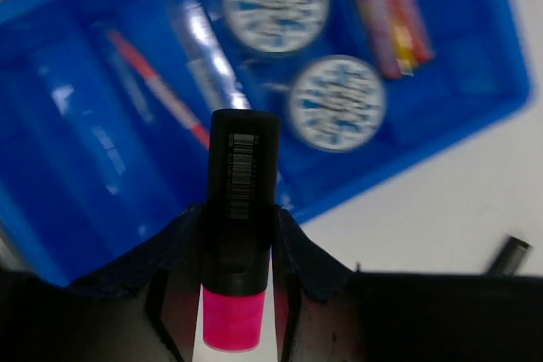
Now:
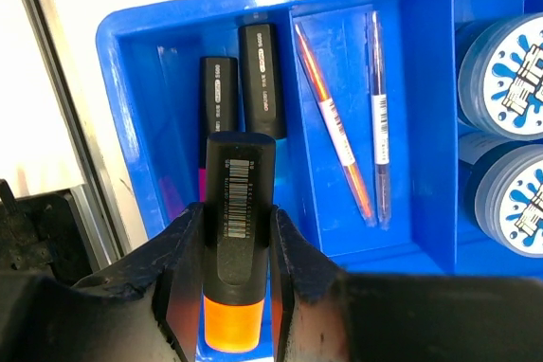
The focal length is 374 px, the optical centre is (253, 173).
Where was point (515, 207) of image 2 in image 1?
[307, 113]
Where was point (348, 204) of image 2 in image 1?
hidden
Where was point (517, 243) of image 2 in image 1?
[324, 143]
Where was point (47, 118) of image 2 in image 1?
out of view
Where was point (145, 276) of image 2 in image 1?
on the gripper
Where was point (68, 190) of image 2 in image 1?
out of view
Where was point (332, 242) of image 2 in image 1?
hidden
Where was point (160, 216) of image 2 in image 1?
[6, 202]
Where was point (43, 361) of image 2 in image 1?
on the gripper
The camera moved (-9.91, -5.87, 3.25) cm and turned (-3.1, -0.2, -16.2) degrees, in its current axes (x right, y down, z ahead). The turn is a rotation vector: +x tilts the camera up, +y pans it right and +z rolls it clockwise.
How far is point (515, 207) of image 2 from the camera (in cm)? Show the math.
Match in image 1: (307, 113)
Lens distortion: small
Corrected for the turn = (307, 113) rotated by (3.1, 0.2, 16.2) degrees = (326, 110)
Parallax in x = 326 - 515 = -189 px
Pixels from centre = 326 - 253 = 73 px
Depth = (focal length * move right - pixels from centre * move ahead) / parallax = (374 * (-9.91) - 73 * 3.25) / (-189) = (-3706.34 - 237.25) / (-189) = -3943.59 / (-189) = 20.9 cm
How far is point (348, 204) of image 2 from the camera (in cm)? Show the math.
Match in image 1: hidden, so can't triangulate
Estimated depth ≈ 27.6 cm
